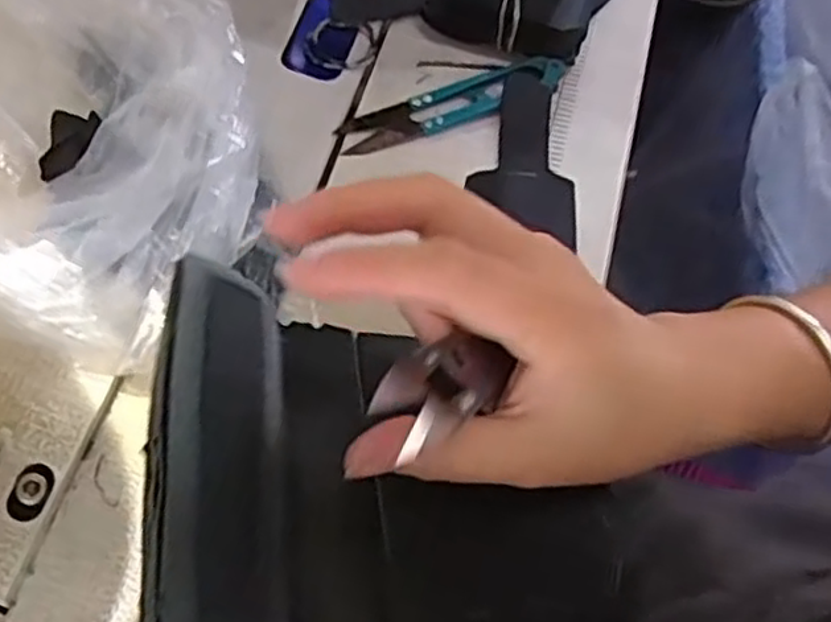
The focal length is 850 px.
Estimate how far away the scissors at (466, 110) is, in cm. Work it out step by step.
Edges: (345, 151), (567, 67)
True span across the view ≈ 10.4 cm
Span in pixels = √((567 − 345)² + (151 − 67)²) = 237 px
Depth = focal length × true span ÷ span in pixels = 850 × 10.4 ÷ 237 = 37.3 cm
